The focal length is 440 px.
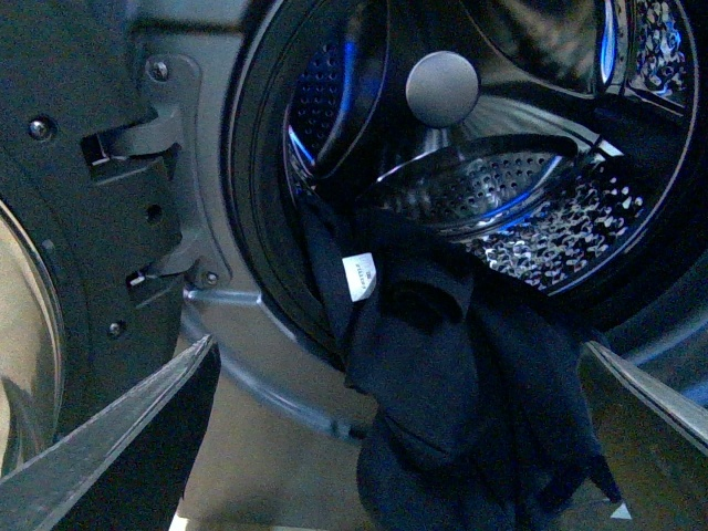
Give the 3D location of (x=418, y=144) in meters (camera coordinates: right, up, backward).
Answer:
(0.106, 0.209, -0.723)

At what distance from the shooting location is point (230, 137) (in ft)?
0.89

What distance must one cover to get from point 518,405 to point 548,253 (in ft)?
1.32

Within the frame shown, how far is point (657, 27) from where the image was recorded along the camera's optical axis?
0.55 meters

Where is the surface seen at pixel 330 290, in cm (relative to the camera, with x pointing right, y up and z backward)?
(-1.8, -1.4, -34.1)

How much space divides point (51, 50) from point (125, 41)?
0.168 ft

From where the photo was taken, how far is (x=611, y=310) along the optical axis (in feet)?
1.24

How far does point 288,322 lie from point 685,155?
333 millimetres

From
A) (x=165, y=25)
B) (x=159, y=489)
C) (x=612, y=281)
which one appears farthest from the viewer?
(x=612, y=281)

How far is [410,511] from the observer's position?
0.33 metres

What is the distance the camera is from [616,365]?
8.7 centimetres

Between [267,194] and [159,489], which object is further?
[267,194]

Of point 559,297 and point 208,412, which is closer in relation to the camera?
point 208,412

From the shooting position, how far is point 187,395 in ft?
0.27

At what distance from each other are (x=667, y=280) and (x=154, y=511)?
0.39m

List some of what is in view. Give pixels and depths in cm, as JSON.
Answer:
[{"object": "white label", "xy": [357, 277], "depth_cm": 35.6}]

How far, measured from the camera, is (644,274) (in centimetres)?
36.7

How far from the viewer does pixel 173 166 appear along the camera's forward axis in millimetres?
274
